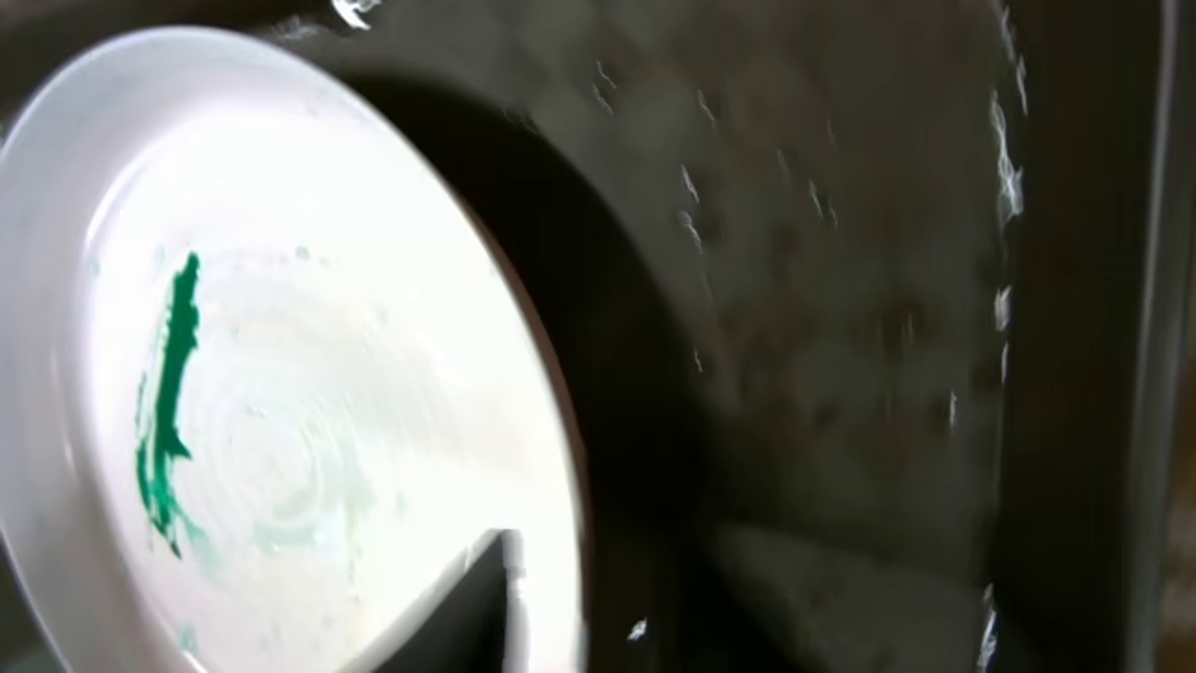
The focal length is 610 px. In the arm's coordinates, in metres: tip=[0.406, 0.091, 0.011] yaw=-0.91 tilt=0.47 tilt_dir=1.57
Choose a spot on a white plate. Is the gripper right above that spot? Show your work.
White plate: at (281, 414)
Spot straight below the gripper: (631, 506)
Error right in the image ≈ -0.080 m
Error up in the image ≈ 0.010 m
Image right, in the arm's axes = (cos(yaw), sin(yaw)) = (cos(-0.91), sin(-0.91)) = (0.614, -0.790)
Image up, in the arm's axes = (-sin(yaw), cos(yaw)) = (0.790, 0.614)
Move = error right × image right + error up × image up = -0.080 × (0.614, -0.790) + 0.010 × (0.790, 0.614) = (-0.041, 0.069) m
Target = tip + move = (0.406, 0.091) + (-0.041, 0.069) = (0.365, 0.160) m
Length of the move = √((-0.041)² + 0.069²) = 0.080 m
Lined up (within 0.02 m)? 0.080 ≥ 0.02, so no
